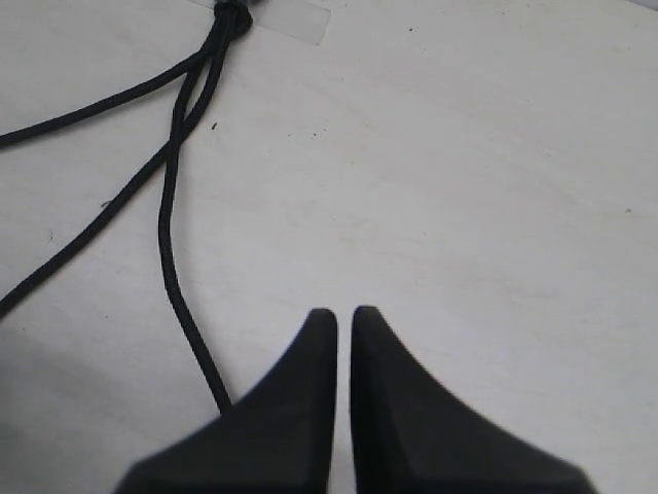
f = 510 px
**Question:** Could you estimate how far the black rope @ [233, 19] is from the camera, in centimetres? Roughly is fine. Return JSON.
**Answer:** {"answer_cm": 33}

